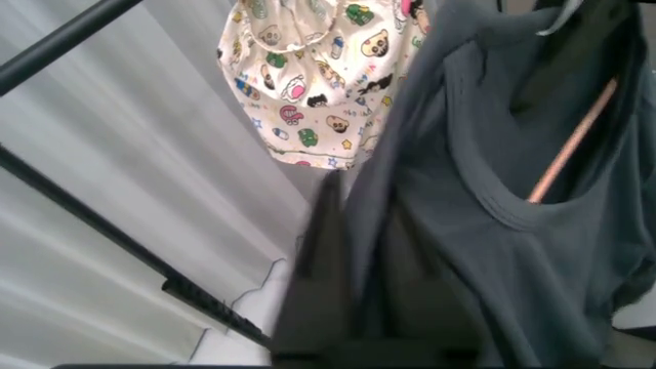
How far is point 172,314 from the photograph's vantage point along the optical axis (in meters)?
1.340

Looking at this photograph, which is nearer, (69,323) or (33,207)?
(33,207)

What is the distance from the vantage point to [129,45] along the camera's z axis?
37.89 inches

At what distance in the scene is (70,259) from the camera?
1062 millimetres

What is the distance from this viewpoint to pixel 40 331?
1.069 meters

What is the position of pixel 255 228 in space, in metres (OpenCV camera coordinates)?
(-0.295, 0.180, 1.427)

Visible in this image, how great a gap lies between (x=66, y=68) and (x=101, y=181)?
34.3 centimetres

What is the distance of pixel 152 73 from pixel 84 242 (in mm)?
587

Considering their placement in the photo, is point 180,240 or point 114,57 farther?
point 180,240

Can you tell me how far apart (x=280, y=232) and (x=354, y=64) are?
1060 millimetres

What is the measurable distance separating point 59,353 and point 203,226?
2.008 ft

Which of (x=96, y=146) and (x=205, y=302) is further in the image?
(x=96, y=146)

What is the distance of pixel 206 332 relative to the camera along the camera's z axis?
1466mm

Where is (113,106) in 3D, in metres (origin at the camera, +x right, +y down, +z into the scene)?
(-0.637, -0.241, 0.995)

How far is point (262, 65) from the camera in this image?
0.626 metres

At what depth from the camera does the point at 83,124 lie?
969 millimetres

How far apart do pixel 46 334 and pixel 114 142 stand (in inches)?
26.55

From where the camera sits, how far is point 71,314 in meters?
1.105

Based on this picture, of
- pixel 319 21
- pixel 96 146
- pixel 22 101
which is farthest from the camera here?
pixel 96 146

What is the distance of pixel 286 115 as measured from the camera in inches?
28.92

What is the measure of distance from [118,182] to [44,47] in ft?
2.425

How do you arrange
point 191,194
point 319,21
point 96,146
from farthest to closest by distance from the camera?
1. point 191,194
2. point 96,146
3. point 319,21

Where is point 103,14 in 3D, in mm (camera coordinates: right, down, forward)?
(-296, -229, 439)
